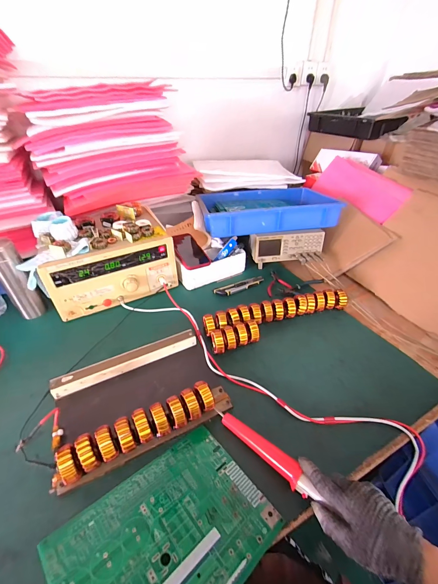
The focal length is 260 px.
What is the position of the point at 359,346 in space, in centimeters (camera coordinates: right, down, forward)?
(32.7, 12.8, 61.7)

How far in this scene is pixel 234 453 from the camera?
0.439 meters

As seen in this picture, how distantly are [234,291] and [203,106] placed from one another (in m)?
1.000

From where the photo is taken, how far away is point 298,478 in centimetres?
38.3

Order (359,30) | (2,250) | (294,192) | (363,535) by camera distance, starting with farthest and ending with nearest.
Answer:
(359,30) → (294,192) → (2,250) → (363,535)

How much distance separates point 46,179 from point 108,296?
37.3cm

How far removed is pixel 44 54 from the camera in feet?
3.315

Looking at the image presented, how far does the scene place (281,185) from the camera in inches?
38.66

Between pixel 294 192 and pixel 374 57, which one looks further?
pixel 374 57

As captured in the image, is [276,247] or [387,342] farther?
[276,247]

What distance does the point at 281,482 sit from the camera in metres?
0.398

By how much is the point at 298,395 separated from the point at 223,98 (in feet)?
4.253

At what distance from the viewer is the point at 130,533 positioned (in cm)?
33.0

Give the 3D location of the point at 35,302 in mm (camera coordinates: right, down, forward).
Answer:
(-476, 27, 686)

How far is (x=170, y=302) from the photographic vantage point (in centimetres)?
70.7

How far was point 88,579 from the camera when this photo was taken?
0.290 m

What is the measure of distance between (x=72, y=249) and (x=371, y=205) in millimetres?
912

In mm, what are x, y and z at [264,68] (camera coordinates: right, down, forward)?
(189, -933, 1105)

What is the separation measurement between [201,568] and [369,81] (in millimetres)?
1898

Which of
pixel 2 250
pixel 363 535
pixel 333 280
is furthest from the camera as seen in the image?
pixel 333 280

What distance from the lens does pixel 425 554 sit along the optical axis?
11.31 inches

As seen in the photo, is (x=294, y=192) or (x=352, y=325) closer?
(x=352, y=325)

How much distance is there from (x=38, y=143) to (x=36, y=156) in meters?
0.036
